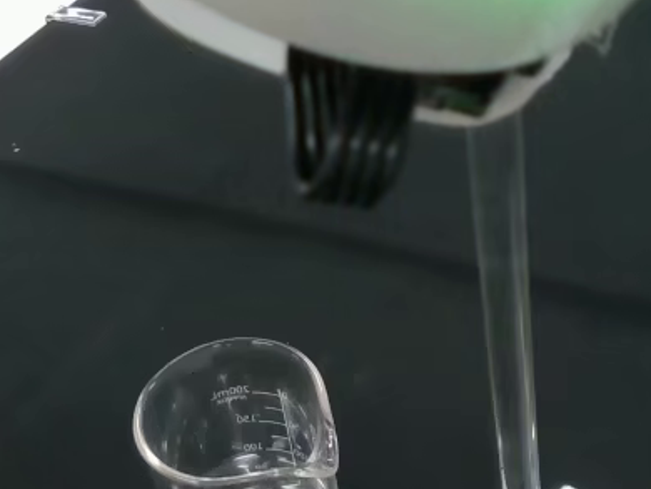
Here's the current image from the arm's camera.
Work out how far the surface at [421, 334] is from the camera's viewpoint. [inches] Roughly is fine.
Answer:
Maybe 20 inches.
Tell me if the surface at [4, 42] is beyond 200 inches from the camera. Write 1 for yes and 0 for no.
Answer:
0
If you measured from the camera, would the surface at [336, 294] or the surface at [269, 373] be closer?
Answer:
The surface at [269, 373] is closer.
What is the depth value of the surface at [126, 217], in inches? Roughly is fine.
Answer:
Close to 24 inches.
Of the surface at [164, 144] and the surface at [493, 459], which one is farther from the camera?
Answer:
Looks like the surface at [164, 144].
Judging from the image, how far is the surface at [269, 373] from the surface at [4, 42], in inches? Roughly is fine.
Answer:
Straight line: 85 inches.
Find the real distance, not the image one, between the surface at [336, 294] and the surface at [493, 459]. [inches] Roughly is fine.
Answer:
It comes to 5 inches.
